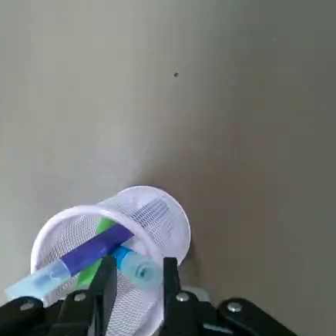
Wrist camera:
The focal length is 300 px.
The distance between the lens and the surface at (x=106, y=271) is 131 mm.
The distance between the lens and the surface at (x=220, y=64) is 235 mm.
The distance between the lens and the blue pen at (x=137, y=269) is 164 mm.
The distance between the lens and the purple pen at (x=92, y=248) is 200 mm.
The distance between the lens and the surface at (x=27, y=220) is 296 mm.
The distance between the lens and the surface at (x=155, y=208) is 212 mm.
